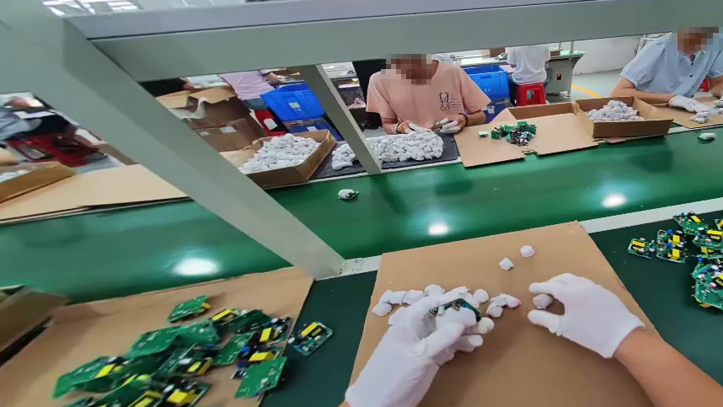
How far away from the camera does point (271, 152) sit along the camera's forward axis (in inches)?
45.93

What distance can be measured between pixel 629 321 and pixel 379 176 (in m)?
0.779

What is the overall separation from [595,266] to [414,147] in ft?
2.344

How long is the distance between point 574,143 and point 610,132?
13.4 centimetres

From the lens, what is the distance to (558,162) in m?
0.716

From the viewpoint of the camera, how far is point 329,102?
74.1 centimetres

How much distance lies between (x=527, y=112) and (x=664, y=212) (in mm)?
1107

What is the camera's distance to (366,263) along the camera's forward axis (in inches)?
21.74

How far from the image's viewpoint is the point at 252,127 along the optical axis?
15.330 feet

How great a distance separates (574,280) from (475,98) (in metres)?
1.191

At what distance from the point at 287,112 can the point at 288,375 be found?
12.708 ft

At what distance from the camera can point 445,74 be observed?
107.7cm

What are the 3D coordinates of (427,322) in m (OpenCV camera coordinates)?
(0.061, 0.164, 0.284)

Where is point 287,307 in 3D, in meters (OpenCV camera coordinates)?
(-0.099, 0.216, 0.539)

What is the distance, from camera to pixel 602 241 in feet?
1.110

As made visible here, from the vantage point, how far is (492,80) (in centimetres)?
249.5

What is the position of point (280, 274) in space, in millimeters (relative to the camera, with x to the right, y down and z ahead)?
(-126, 167, 622)

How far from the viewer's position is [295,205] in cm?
90.5
